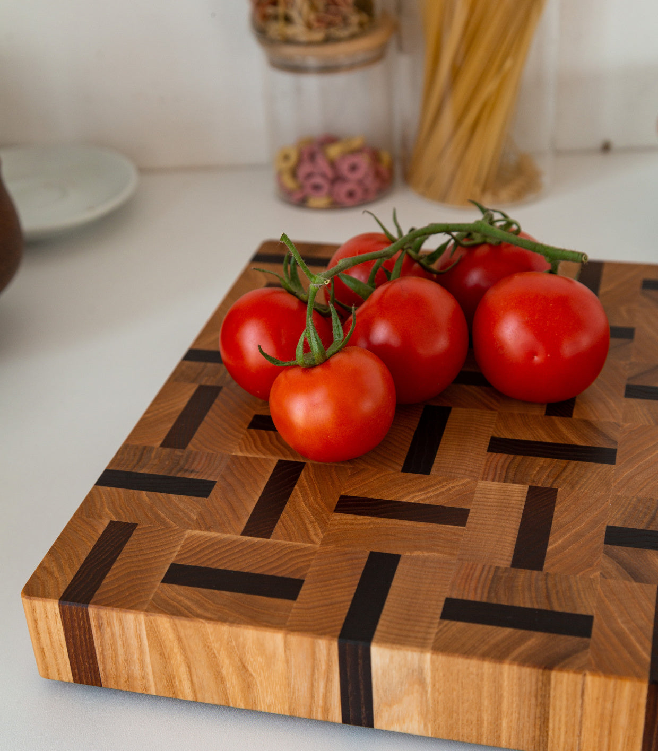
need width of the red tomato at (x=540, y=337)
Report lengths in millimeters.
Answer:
Roughly 65 mm
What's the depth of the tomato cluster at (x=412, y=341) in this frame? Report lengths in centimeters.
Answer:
Roughly 64.9 cm
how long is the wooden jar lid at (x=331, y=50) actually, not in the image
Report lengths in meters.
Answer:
Roughly 0.089 m
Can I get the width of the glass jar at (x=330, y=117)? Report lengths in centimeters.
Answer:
Roughly 9.2 cm
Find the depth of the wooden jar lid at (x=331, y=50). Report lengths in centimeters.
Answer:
Roughly 96.2 cm
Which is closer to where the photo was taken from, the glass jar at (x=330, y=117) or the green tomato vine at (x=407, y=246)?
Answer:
The green tomato vine
